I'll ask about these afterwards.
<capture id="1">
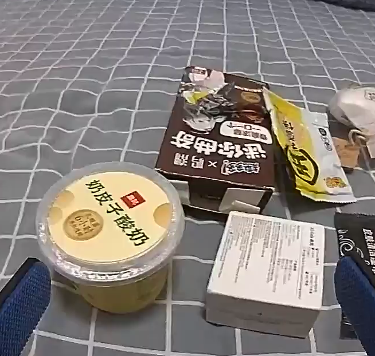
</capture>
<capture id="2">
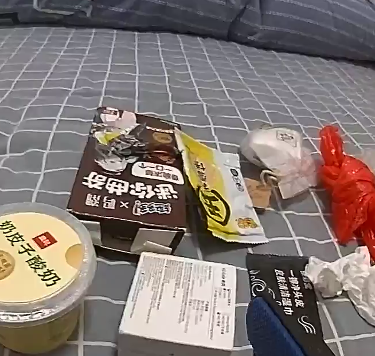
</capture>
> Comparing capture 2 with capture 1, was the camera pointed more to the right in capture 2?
Yes
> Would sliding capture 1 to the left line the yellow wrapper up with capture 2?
Yes
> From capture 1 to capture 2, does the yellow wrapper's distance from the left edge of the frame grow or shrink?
Shrink
